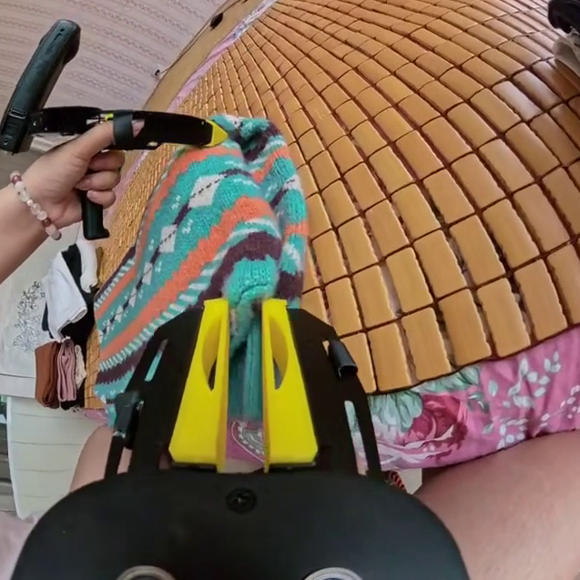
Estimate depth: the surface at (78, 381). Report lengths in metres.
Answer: 0.795
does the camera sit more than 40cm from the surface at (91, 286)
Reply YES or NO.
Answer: YES
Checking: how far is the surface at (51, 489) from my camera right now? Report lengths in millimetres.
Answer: 791
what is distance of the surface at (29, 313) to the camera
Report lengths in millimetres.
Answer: 981
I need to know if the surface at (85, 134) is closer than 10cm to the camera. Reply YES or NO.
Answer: NO
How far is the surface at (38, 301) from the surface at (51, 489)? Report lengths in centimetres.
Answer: 120.8
